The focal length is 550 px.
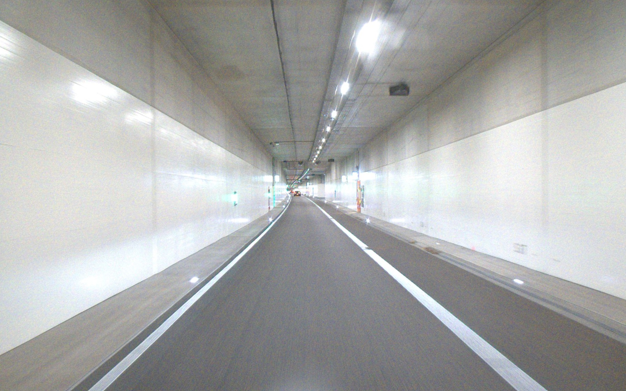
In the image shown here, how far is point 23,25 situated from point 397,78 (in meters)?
13.6

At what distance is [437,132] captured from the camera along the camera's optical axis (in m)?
19.2

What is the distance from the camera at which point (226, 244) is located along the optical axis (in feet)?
53.3

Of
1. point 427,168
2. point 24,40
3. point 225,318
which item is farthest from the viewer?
point 427,168

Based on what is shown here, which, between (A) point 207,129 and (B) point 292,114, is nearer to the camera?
(A) point 207,129

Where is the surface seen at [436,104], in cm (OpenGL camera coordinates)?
(434, 306, -1936)

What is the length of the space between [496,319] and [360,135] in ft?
97.2

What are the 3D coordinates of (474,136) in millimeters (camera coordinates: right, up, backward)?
(4408, 1526, -15033)

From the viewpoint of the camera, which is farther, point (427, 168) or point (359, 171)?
point (359, 171)

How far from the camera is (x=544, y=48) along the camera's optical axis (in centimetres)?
1066

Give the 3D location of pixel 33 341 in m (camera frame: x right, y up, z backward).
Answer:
(-2.82, -1.40, -5.63)

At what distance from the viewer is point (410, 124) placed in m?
23.9

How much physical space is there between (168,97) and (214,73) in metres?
5.12

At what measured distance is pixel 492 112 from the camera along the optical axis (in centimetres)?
1359

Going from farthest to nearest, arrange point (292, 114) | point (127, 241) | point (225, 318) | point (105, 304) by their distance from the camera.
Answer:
point (292, 114) → point (127, 241) → point (105, 304) → point (225, 318)

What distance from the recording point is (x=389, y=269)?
36.4ft

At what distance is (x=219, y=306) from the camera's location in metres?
7.47

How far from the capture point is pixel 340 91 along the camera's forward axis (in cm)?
1969

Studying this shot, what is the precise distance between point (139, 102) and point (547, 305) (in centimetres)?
716

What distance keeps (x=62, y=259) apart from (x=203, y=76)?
10.4 metres

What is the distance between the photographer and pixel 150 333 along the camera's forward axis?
20.0 feet

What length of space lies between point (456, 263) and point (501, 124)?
3.39m

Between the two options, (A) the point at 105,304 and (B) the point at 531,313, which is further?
(A) the point at 105,304
